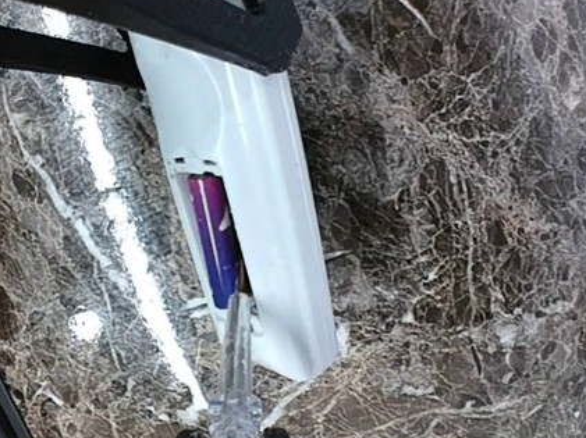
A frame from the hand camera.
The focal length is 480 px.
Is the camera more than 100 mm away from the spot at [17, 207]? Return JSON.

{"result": true}

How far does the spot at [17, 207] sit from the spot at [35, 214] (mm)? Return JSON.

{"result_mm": 10}

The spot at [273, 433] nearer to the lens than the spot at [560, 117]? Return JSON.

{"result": true}

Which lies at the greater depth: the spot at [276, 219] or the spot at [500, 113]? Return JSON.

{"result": "spot at [500, 113]"}

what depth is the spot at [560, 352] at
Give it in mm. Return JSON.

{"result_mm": 210}

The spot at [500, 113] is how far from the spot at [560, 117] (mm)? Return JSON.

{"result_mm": 32}

